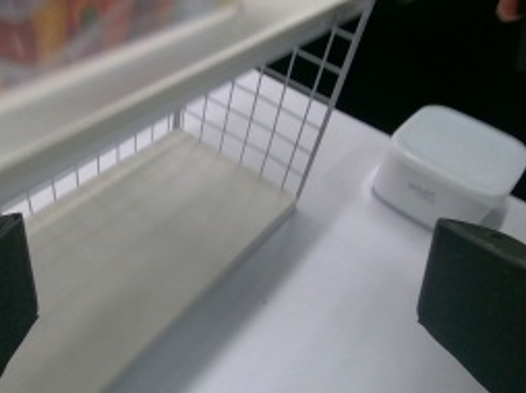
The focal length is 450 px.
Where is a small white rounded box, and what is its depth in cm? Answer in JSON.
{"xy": [454, 162], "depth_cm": 41.4}
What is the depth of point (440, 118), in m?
0.460
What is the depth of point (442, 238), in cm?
9.2
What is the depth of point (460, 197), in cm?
40.3
